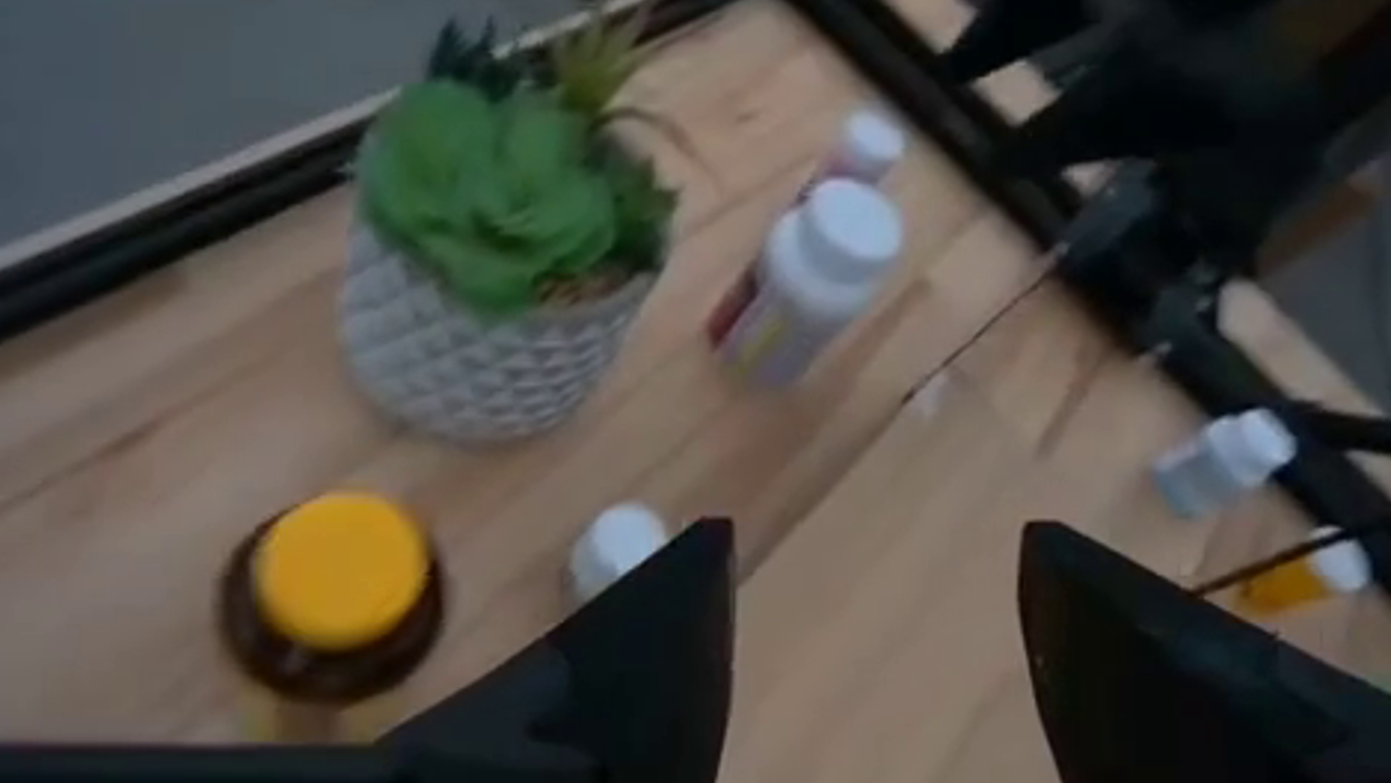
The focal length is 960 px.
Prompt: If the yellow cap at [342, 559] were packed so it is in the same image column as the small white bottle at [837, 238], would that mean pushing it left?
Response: no

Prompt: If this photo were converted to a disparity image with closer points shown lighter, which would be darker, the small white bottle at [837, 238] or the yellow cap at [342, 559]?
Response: the small white bottle

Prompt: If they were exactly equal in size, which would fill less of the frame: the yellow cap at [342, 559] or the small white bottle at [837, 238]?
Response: the small white bottle

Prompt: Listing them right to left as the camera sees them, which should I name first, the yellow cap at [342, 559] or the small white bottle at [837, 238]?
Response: the small white bottle

